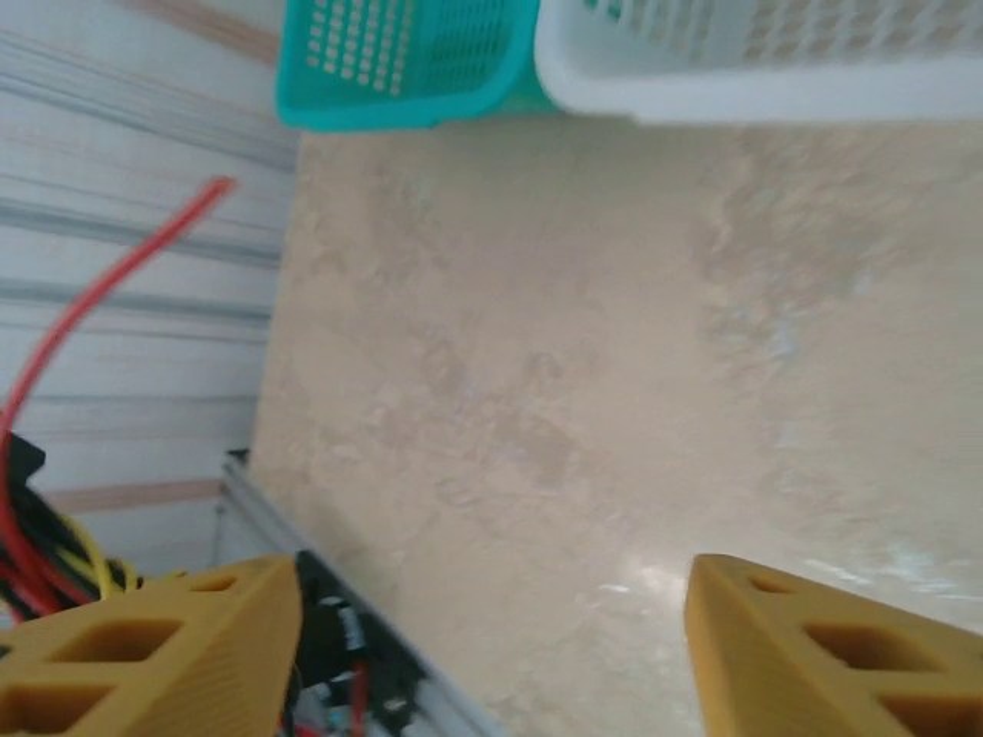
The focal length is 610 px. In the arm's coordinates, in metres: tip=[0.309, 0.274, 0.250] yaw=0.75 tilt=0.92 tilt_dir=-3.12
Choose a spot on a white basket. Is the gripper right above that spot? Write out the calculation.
White basket: at (647, 60)
Where the gripper would land: (874, 478)
Offset right in the picture ~ -0.071 m
Offset up in the picture ~ 0.196 m
Picture right, in the arm's axes = (cos(yaw), sin(yaw)) = (cos(0.75), sin(0.75)) = (0.732, 0.682)
Picture up, in the arm's axes = (-sin(yaw), cos(yaw)) = (-0.682, 0.732)
Move = offset right * picture right + offset up * picture up = -0.071 * (0.732, 0.682) + 0.196 * (-0.682, 0.732) = (-0.186, 0.095) m
New position = tip + move = (0.309, 0.274) + (-0.186, 0.095) = (0.123, 0.369) m
Distance to move = sqrt((-0.186)**2 + 0.095**2) = 0.209 m
Lined up (within 0.02 m)? 0.209 >= 0.02, so no
